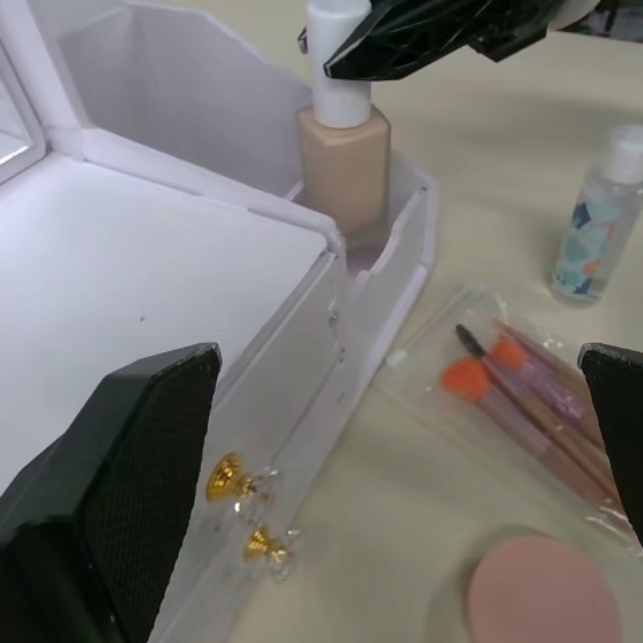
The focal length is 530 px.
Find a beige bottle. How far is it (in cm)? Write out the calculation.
Pixel: (343, 130)
Opposite edges: (298, 121), (387, 121)
Apparent size = 387 - 298 = 89 px
True size ≈ 3.9 cm
Depth = focal length * true size / apparent size = 530 * 3.9 / 89 = 23.2 cm
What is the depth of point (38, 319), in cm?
14.4
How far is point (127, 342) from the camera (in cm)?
13.8
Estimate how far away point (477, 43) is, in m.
0.218
